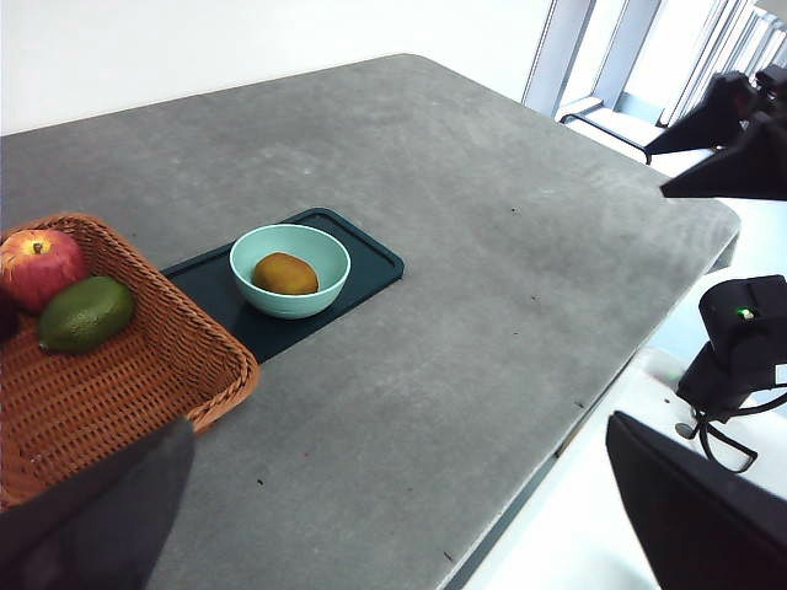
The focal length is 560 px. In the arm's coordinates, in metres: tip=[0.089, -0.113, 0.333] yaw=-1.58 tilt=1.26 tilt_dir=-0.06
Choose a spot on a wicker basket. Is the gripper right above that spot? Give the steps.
Wicker basket: pixel (75, 408)
Going straight down, the gripper lands: below the image
Gap right in the image ≈ -0.226 m
Gap up in the image ≈ 0.223 m
Image right, in the arm's axes = (cos(yaw), sin(yaw)) = (cos(-1.58), sin(-1.58)) = (-0.009, -1.000)
Image up, in the arm's axes = (-sin(yaw), cos(yaw)) = (1.000, -0.009)
Move = gap right * image right + gap up * image up = -0.226 * (-0.009, -1.000) + 0.223 * (1.000, -0.009) = (0.225, 0.224) m
Goal = tip + move = (0.089, -0.113) + (0.225, 0.224) = (0.314, 0.111) m
Distance to move = sqrt(0.225^2 + 0.224^2) = 0.317 m
Lined up (within 0.02 m)? 0.317 >= 0.02, so no
